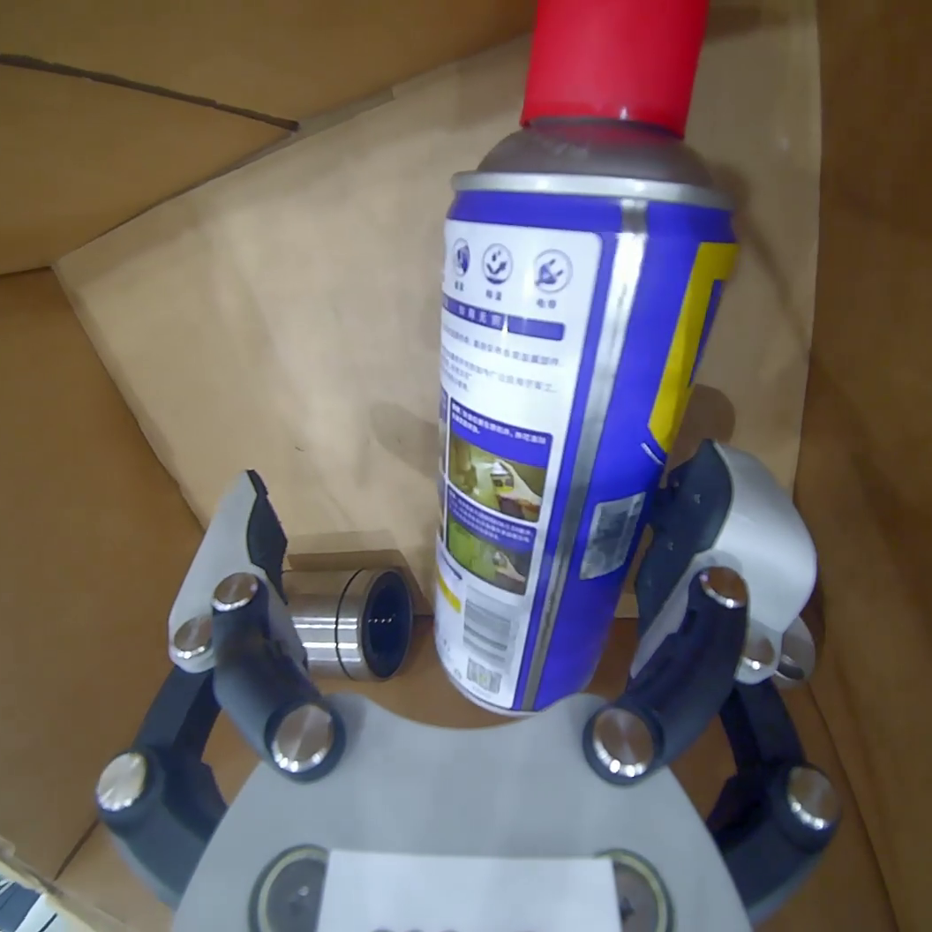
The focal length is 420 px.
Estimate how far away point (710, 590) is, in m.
0.072
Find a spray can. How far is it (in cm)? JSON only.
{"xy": [590, 247], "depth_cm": 6.9}
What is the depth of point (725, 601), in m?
0.070
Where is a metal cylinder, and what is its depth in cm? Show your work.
Pixel: (351, 620)
Edge pixels: (346, 571), (350, 678)
Size in pixels = sqrt((350 - 346)**2 + (678 - 571)**2) = 107 px
Actual size ~ 4.7 cm
Distance from the camera = focal length * actual size / size in pixels = 420 * 4.7 / 107 = 18.4 cm
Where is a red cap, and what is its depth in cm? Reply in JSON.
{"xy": [622, 59], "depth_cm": 6.9}
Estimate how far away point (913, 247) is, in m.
0.082
